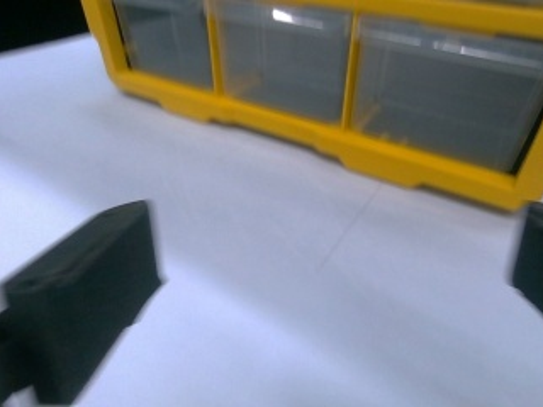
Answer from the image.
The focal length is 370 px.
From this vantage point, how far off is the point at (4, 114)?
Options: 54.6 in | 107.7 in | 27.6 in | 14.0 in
14.0 in
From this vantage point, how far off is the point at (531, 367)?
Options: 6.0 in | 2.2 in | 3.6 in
6.0 in
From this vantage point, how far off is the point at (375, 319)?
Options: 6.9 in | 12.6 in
6.9 in
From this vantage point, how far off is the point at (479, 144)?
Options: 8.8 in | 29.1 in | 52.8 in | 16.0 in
8.8 in
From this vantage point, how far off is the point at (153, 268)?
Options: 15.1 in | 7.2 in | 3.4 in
3.4 in
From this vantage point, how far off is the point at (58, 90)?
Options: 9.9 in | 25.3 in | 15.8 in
15.8 in
